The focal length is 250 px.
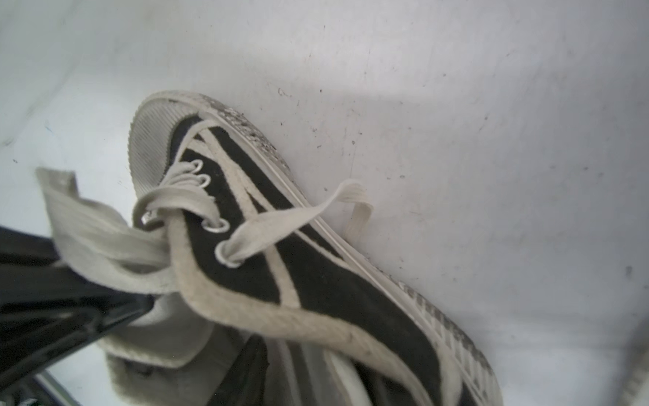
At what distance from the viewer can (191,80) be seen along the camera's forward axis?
0.176 meters

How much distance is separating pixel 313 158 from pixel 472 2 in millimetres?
99

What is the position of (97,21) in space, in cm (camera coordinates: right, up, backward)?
(-20.8, 15.5, -21.3)

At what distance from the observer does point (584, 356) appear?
110 mm

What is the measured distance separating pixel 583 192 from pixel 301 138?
130 millimetres

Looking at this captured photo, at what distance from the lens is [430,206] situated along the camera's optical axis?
126mm

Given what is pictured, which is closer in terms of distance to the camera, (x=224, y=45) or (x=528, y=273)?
(x=528, y=273)

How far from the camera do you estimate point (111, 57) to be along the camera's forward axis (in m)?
0.208

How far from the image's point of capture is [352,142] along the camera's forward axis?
13.8cm

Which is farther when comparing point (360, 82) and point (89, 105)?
point (89, 105)

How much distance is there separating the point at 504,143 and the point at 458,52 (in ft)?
0.146

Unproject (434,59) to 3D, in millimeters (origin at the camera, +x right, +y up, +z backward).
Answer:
(52, 64, -122)

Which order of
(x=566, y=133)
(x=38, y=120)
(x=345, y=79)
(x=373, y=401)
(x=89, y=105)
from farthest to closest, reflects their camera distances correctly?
(x=38, y=120) > (x=89, y=105) > (x=345, y=79) > (x=566, y=133) > (x=373, y=401)

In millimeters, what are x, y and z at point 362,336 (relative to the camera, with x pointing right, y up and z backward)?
(9, -31, -63)

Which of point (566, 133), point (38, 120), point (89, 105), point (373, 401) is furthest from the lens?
point (38, 120)

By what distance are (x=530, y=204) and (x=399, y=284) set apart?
6.6cm

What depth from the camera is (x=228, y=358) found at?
0.097 metres

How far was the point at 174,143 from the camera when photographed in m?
0.132

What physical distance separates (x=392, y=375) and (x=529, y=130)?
0.362ft

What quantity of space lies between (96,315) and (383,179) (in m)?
0.125

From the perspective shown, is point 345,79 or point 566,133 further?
point 345,79

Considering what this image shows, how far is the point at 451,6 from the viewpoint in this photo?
0.391 feet

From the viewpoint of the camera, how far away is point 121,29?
0.201 meters
